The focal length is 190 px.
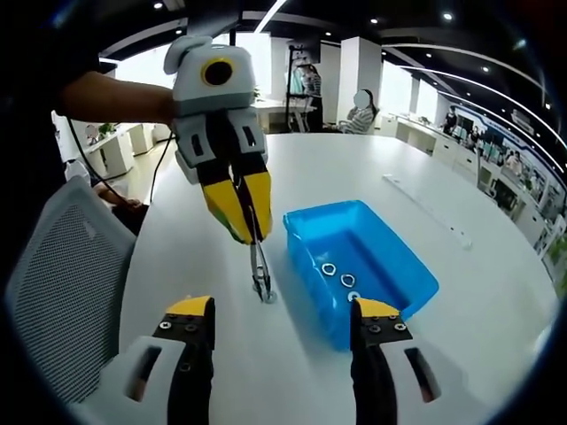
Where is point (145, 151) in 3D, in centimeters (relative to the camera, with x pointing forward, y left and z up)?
(301.9, 296.7, 138.7)

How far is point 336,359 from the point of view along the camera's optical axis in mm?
135

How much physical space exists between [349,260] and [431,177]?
1.788ft

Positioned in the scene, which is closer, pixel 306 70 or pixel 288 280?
pixel 288 280

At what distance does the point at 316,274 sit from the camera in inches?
6.48

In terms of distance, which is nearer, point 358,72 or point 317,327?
point 317,327

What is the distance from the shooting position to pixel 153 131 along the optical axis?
10.756 feet

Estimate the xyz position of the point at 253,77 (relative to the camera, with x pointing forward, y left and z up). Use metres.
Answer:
(0.135, 0.028, 0.127)

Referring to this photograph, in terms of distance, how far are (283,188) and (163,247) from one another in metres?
0.253

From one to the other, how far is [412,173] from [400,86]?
5.179 meters

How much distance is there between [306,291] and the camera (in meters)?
0.199

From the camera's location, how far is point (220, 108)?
14.5 cm

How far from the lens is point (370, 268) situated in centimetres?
22.0

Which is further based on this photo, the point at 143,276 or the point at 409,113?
the point at 409,113

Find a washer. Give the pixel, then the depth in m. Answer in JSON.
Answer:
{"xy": [267, 297], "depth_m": 0.191}

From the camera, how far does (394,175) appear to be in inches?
18.37

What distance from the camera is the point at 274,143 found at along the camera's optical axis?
2.067 ft

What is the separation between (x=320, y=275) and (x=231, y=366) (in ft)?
0.400
